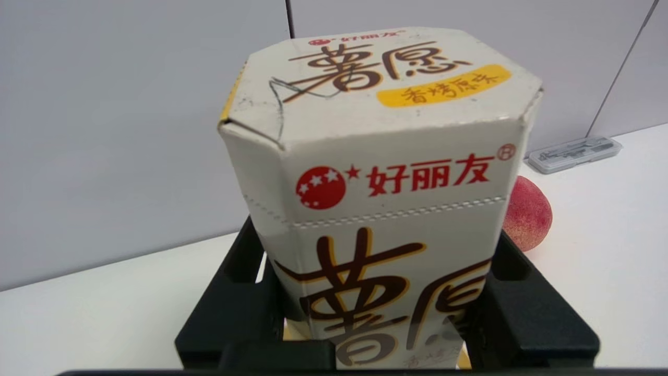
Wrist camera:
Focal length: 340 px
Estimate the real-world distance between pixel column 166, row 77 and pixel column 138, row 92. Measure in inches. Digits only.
1.1
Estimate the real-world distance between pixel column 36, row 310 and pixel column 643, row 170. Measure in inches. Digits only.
29.4
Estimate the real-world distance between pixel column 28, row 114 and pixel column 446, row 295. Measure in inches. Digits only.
13.2
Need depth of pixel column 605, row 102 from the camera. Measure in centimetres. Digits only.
44.3
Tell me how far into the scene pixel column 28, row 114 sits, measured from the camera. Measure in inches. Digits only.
10.4
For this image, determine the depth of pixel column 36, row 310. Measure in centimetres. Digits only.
34.8
